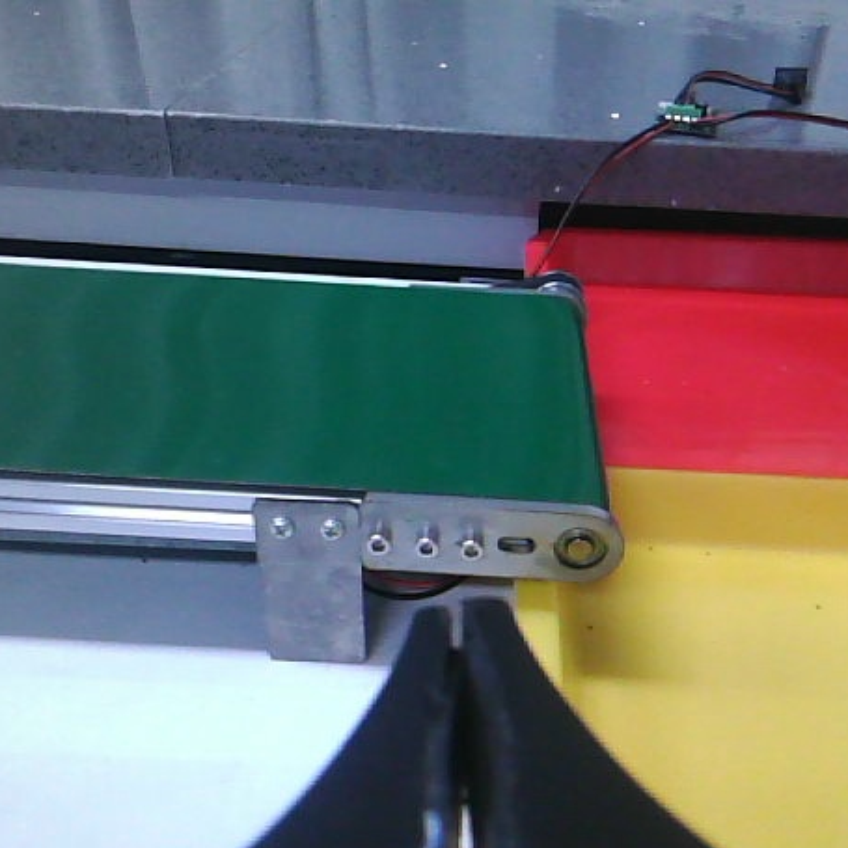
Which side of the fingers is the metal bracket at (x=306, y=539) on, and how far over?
Probably 1.9 in to the left.
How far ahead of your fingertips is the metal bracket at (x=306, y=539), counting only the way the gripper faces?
6.4 in.
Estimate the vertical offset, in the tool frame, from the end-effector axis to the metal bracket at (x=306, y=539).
It's 2.5 in down in the gripper's frame.
